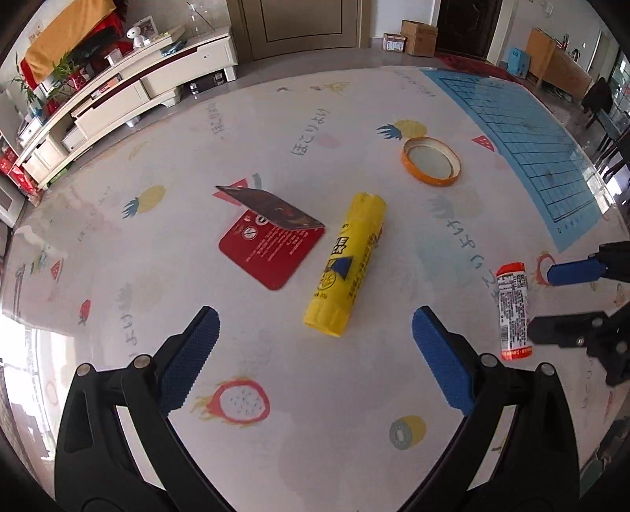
distance from camera to the table seen at x=315, y=433: 0.121 m
distance from camera to the wrapper seen at x=513, y=310: 0.133 m
distance from camera to the orange jar lid seen at x=430, y=160: 0.208 m
distance from camera to the folded red card seen at x=272, y=236: 0.180 m
distance from camera to the yellow glue stick seen at x=347, y=266: 0.141 m
distance from camera to the surface at x=184, y=243: 0.182 m
the surface at x=458, y=174 compared to the surface at x=423, y=260, nearer: the surface at x=423, y=260
range the folded red card seen at x=272, y=236 to the yellow glue stick seen at x=347, y=266: 0.067 m
